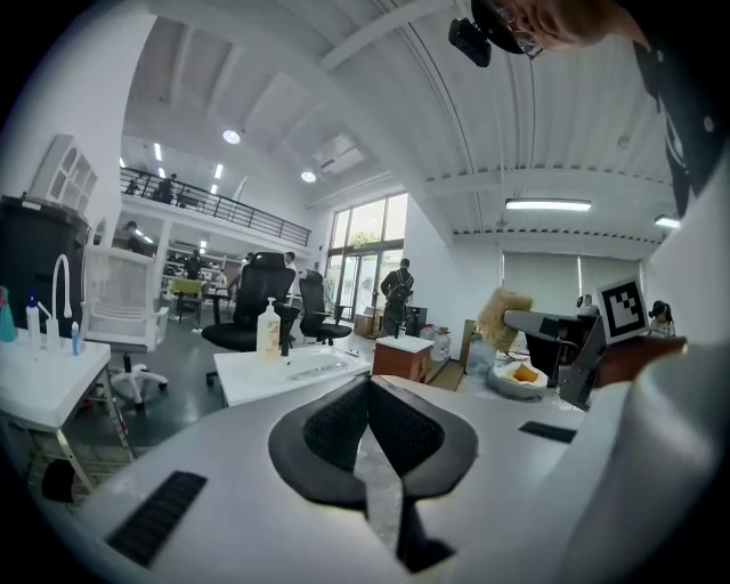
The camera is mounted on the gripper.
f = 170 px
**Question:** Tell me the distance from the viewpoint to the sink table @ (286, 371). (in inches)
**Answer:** approx. 27.3 inches

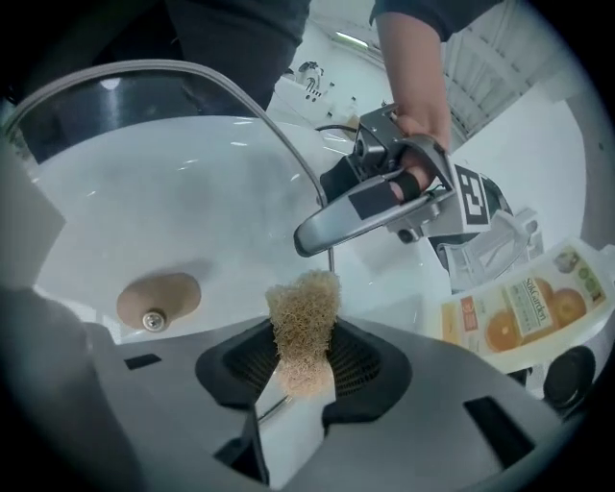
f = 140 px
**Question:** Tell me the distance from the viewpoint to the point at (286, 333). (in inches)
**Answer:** approx. 3.5 inches

